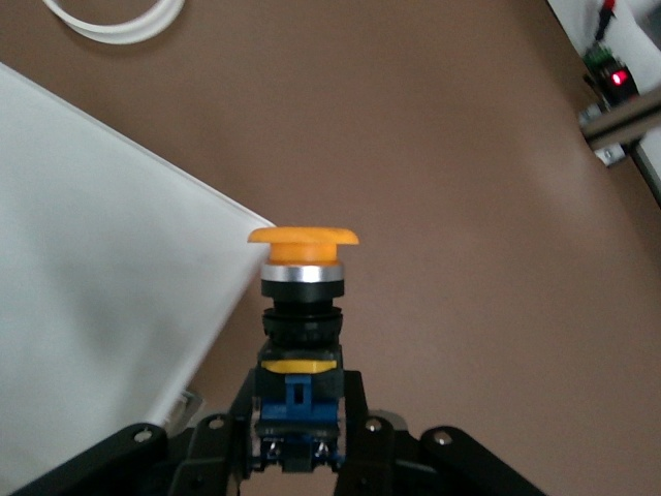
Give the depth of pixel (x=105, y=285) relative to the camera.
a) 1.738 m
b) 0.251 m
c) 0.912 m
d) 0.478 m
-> b)
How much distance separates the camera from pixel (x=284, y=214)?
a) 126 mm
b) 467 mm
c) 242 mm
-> b)
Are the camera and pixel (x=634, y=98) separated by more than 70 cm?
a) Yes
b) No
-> b)
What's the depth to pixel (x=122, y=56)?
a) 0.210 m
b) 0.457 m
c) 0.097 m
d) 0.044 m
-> b)
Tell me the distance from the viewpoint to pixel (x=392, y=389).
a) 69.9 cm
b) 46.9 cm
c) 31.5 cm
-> b)
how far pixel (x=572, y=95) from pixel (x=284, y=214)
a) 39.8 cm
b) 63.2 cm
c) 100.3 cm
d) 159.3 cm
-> a)
